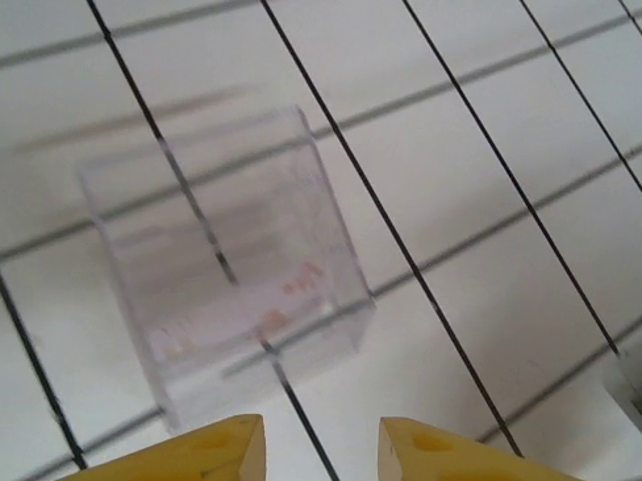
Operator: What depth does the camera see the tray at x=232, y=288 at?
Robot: Roughly 0.27 m
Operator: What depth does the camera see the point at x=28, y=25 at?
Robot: Roughly 0.28 m
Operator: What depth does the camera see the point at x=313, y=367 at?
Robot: Roughly 0.27 m
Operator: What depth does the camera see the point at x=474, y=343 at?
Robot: Roughly 0.30 m
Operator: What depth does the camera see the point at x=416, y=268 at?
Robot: Roughly 0.31 m
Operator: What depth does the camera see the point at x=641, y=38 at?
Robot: Roughly 0.43 m
